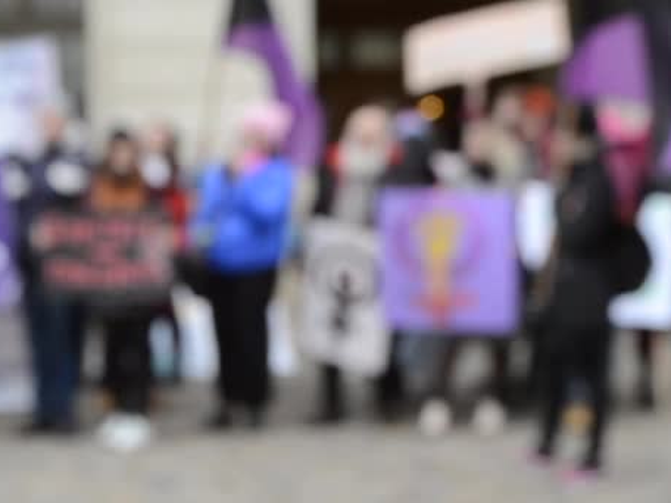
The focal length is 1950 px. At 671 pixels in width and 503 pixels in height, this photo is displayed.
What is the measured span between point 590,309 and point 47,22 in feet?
27.8

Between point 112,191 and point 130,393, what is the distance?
103cm

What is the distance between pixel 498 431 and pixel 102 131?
19.6 ft

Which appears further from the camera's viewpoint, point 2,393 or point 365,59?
point 365,59

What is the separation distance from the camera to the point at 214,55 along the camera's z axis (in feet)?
49.7

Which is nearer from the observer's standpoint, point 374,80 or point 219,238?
point 219,238

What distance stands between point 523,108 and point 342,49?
44.1 feet

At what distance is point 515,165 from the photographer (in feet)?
34.3

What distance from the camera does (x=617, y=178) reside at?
8.52 meters

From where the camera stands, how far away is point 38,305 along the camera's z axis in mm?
10131

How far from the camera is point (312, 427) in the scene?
403 inches

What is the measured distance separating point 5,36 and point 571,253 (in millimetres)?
8675

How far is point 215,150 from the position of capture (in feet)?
48.1

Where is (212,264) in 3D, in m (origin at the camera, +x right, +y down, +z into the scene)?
(-0.63, 0.06, 10.06)

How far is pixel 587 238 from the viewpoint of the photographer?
27.5ft

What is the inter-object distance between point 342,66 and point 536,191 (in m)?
14.4

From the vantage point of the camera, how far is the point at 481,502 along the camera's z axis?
8086 mm

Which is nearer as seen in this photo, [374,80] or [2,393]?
[2,393]

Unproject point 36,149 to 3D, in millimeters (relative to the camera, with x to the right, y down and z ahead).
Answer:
(-1529, -522, 9959)

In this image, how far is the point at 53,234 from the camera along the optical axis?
32.4 feet

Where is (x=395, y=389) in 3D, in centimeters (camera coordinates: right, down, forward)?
(32, 75, 1061)
